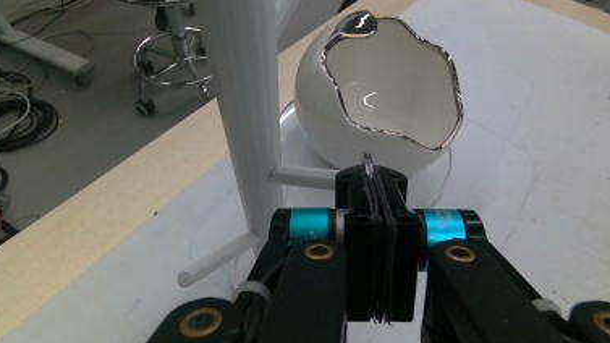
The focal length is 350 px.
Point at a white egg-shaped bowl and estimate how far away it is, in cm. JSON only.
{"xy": [390, 99], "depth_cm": 32.0}
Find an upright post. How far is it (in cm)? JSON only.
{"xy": [237, 91], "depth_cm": 10.5}
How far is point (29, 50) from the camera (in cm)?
127.6
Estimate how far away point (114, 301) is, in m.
0.23
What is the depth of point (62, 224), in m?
0.28
